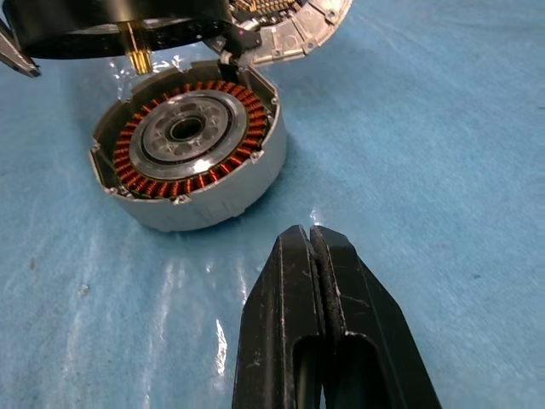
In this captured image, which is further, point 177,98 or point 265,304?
point 177,98

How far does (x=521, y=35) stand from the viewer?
19.4 cm

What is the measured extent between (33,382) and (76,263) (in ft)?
0.170

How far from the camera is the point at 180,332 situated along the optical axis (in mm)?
137

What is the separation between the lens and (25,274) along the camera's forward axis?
16.6 cm

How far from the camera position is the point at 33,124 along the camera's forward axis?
0.778 feet

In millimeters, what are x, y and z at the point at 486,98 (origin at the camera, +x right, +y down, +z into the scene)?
(113, -56, 171)

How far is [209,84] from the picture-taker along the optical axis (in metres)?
0.180

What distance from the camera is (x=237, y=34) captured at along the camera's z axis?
17.0 cm

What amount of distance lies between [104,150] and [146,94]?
0.132 feet

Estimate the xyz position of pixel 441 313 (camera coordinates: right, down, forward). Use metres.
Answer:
(0.064, 0.040, 0.123)

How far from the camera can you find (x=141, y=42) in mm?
144

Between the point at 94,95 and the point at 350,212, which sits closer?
the point at 350,212

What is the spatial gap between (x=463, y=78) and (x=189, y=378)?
0.658ft

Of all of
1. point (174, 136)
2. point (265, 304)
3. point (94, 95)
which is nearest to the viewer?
point (265, 304)

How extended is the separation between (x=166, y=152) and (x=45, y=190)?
96 mm

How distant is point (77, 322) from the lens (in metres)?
0.147

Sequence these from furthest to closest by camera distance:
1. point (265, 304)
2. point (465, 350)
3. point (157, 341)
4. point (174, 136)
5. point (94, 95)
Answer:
point (94, 95) > point (174, 136) > point (157, 341) > point (465, 350) > point (265, 304)

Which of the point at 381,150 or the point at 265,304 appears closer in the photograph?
the point at 265,304

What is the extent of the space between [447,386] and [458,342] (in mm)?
16

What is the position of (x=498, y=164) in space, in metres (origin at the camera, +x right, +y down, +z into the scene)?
(0.104, -0.019, 0.150)

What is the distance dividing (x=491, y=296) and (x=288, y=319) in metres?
0.101

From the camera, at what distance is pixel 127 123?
0.173m
